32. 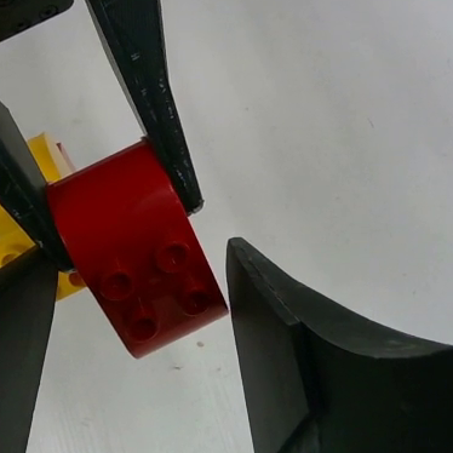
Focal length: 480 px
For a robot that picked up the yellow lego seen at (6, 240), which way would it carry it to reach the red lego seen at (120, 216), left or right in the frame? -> right
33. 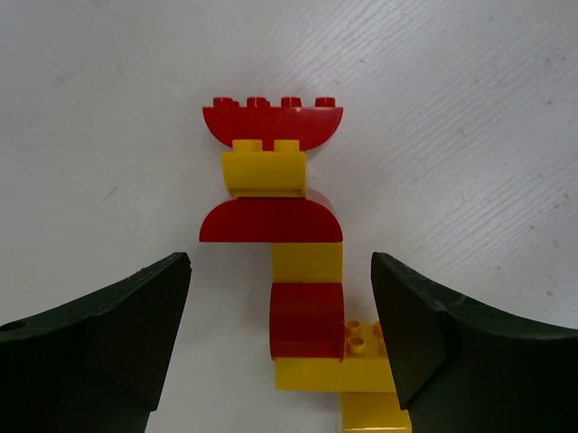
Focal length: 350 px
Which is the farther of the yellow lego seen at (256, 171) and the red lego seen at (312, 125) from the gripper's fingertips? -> the red lego
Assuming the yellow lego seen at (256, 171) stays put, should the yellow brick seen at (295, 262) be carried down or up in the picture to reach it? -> up
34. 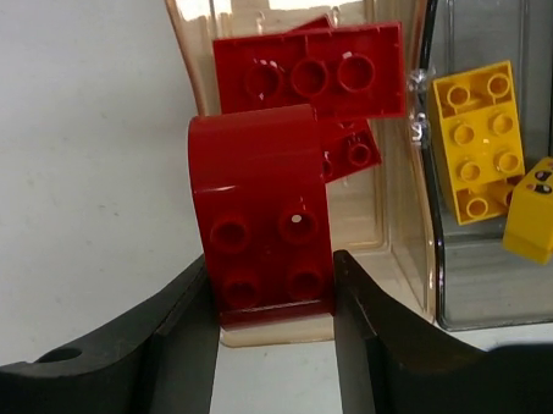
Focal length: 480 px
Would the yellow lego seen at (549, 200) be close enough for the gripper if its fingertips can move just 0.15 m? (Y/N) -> Y
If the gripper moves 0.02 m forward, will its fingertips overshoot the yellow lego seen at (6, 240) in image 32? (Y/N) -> Y
